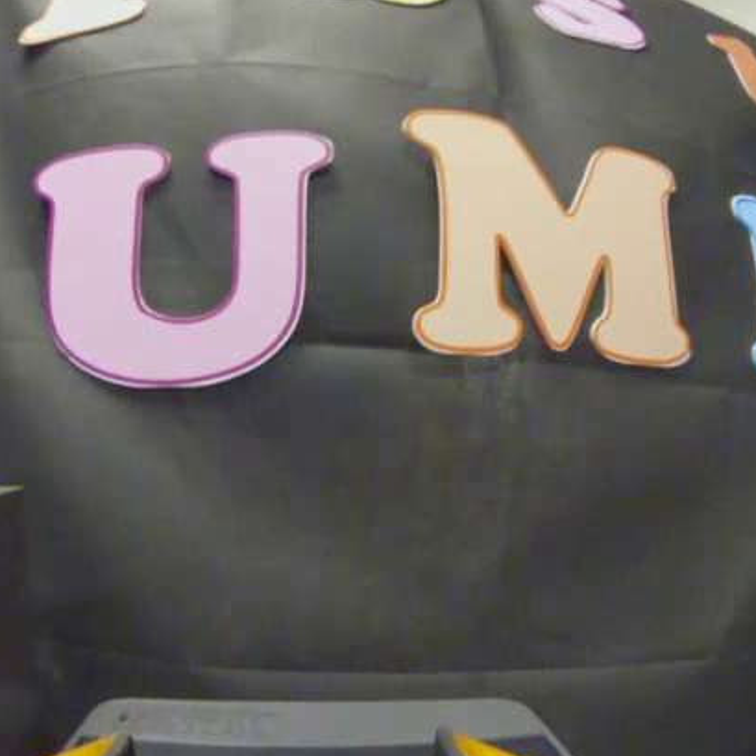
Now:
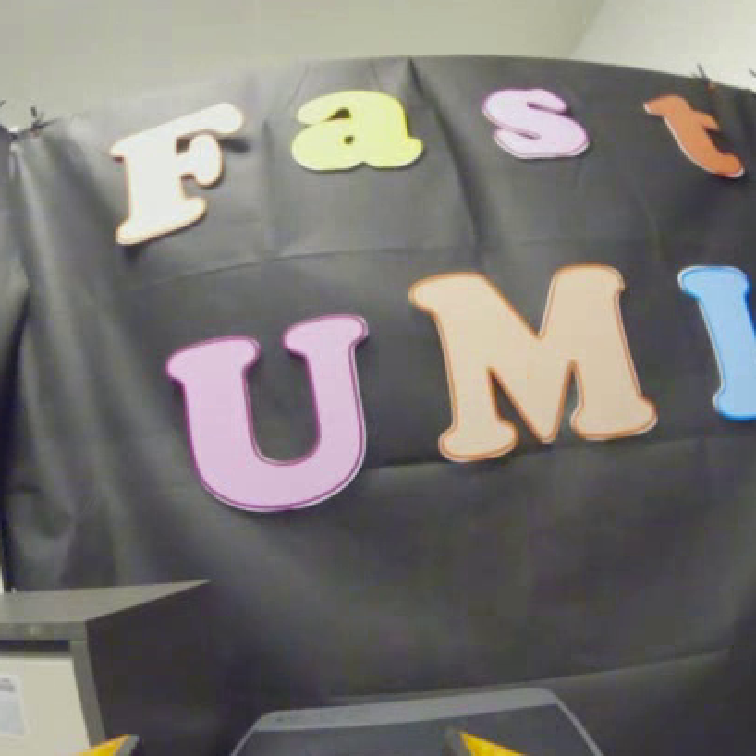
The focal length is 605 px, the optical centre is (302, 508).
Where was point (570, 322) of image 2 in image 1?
[607, 209]
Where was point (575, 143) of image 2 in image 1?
[630, 39]
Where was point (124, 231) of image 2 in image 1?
[32, 31]
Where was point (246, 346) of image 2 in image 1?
[153, 158]
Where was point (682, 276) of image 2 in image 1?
[737, 201]
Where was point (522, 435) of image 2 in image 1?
[527, 333]
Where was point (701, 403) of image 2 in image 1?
[738, 350]
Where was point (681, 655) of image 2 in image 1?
[662, 655]
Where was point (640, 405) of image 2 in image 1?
[674, 332]
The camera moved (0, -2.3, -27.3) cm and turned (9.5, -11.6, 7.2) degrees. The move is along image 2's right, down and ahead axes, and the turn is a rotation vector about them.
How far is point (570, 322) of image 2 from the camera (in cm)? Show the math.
Match in image 1: (607, 209)
Lens distortion: too large to triangulate
Depth ~ 76.3 cm
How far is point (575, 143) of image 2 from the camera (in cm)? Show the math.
Match in image 1: (630, 39)
Lens distortion: too large to triangulate
Depth ~ 78.9 cm
